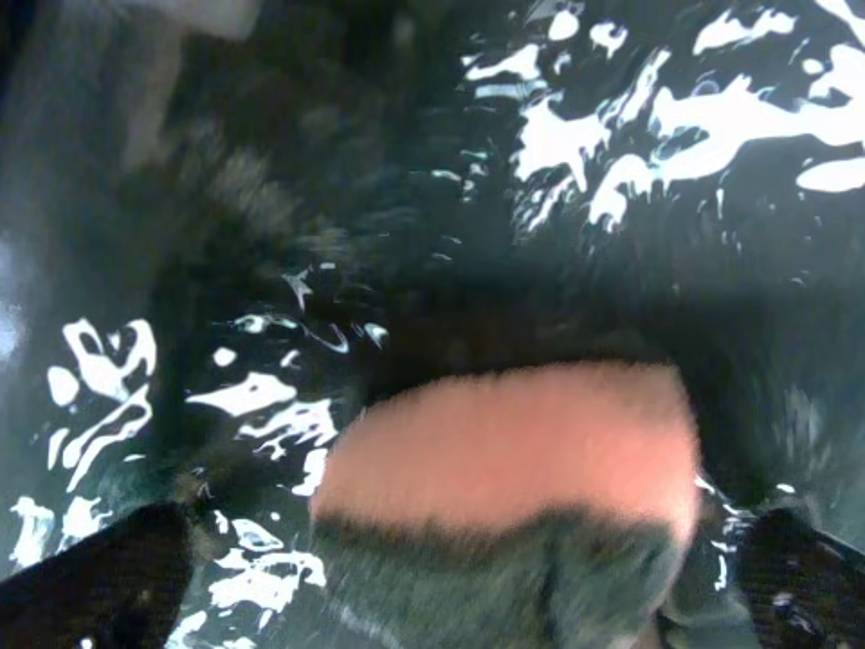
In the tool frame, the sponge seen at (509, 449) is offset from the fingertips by 0.6 cm to the right, 2.4 cm up and 0.9 cm back.
